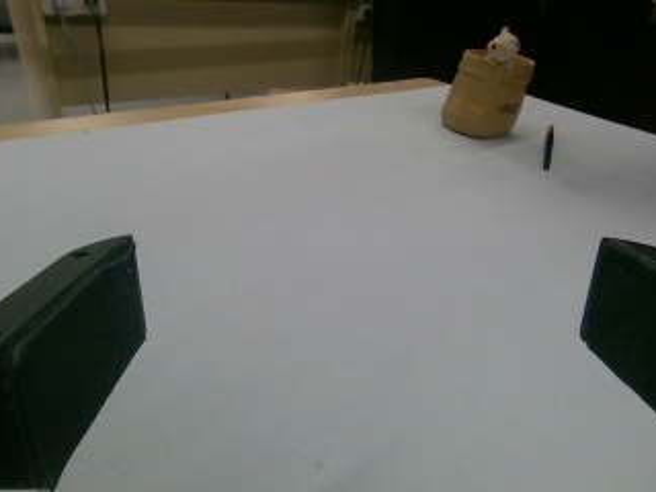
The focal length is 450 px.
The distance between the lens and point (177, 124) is forty-one centimetres.
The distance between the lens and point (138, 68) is one hundred forty-five centimetres.
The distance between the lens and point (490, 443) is seventeen centimetres.
